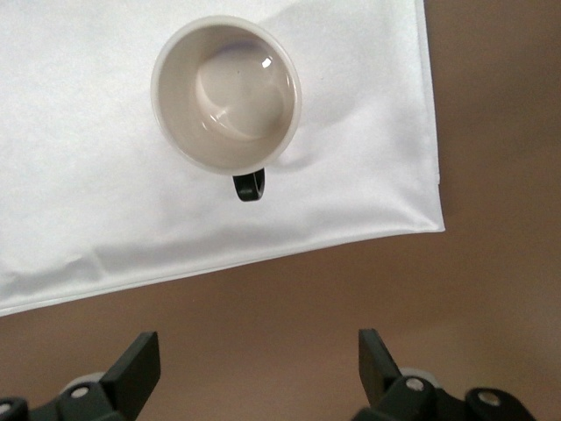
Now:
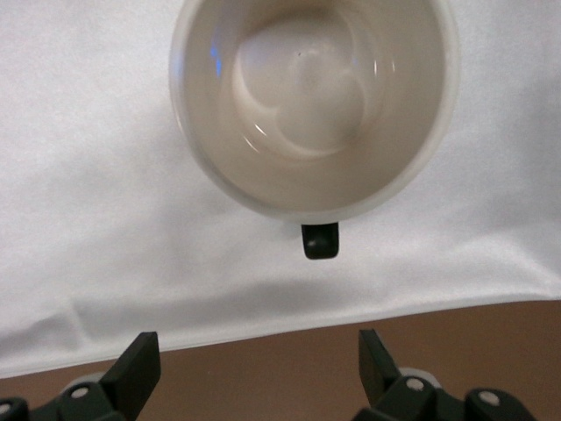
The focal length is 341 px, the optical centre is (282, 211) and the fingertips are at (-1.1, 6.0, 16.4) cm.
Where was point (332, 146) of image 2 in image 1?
[263, 131]
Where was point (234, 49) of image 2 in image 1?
[195, 70]
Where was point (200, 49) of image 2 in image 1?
[168, 77]
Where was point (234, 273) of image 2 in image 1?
[206, 222]
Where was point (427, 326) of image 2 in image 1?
[341, 256]
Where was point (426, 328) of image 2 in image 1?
[340, 258]
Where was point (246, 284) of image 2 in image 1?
[215, 229]
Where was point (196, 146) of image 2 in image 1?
[172, 134]
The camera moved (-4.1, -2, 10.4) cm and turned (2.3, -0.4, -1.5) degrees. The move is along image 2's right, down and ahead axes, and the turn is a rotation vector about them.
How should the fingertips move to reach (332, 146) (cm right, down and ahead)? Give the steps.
Match in image 1: (263, 131)
Lens distortion: small
With the camera's turn undone = (263, 131) rotated by (-2.3, 0.4, 1.5) degrees = (267, 145)
Shift in x = 267 - 332 = -65 px
Pixels from centre = 267 - 282 = -15 px
Depth = (focal length · move right - pixels from centre · move ahead) / shift = (341 · (-4.1) - (-15) · 10.4) / (-65) = (-1398.1 - (-156)) / (-65) = -1242.1 / (-65) = 19.1 cm
Right of the camera = (x - centre x) · depth / focal length = (332 - 282) · 19.1 / 341 = 2.8 cm
Down from the camera = (y - centre y) · depth / focal length = (146 - 211) · 19.1 / 341 = -3.6 cm
Offset = (right, down, depth) - fingertips = (2.8, -3.6, 19.1) - (-1.1, 6.0, 16.4) = (3.9, -9.6, 2.7) cm
Between the fingers? no
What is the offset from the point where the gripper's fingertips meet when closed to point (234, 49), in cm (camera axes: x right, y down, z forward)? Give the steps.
Match in image 1: (195, 70)
Lens distortion: small
With the camera's turn undone = (195, 70) rotated by (-2.3, 0.4, 1.5) degrees = (202, 84)
Shift in y = 84 - 49 = 35 px
Pixels from centre = 84 - 211 = -127 px
Depth = (focal length · move down - pixels from centre · move ahead) / shift = (341 · (-2) - (-127) · 10.4) / 35 = (-682 - (-1320.8)) / 35 = 638.8 / 35 = 18.3 cm
Right of the camera ≈ -2.6 cm
Down from the camera ≈ -8.8 cm
Offset = (right, down, depth) - fingertips = (-2.6, -8.8, 18.3) - (-1.1, 6.0, 16.4) = (-1.5, -14.8, 1.9) cm
Between the fingers? no
